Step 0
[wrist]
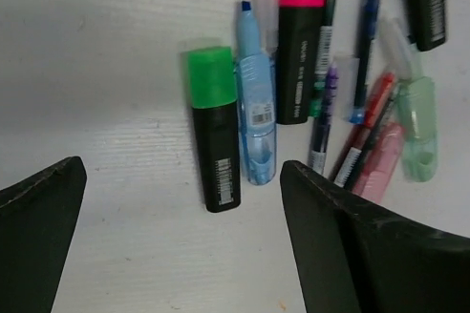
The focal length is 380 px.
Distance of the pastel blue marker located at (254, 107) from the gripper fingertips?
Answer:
About 93 mm.
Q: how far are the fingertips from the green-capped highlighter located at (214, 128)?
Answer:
Around 77 mm, I'd say.
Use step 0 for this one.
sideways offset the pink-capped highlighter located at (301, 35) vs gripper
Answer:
68 mm to the right, approximately.
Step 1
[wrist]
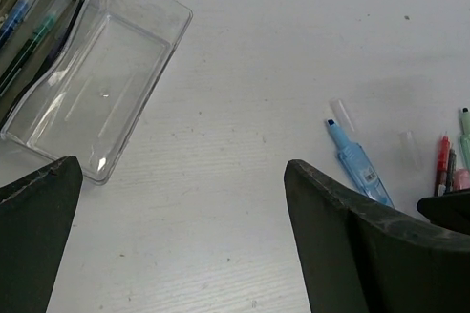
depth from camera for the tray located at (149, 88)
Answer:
355 mm, roughly.
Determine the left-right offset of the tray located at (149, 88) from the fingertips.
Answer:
Roughly 38 mm to the left.
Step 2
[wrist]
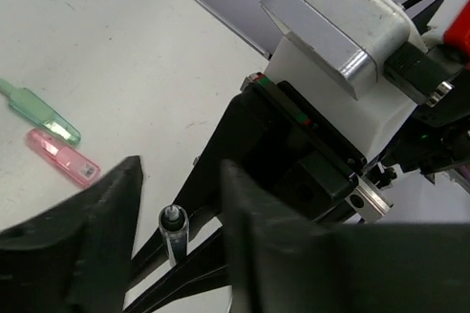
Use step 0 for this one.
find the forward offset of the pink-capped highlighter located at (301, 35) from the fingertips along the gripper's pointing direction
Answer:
About 101 mm along the axis.
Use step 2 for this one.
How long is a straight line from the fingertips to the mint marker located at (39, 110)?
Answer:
Approximately 303 mm.
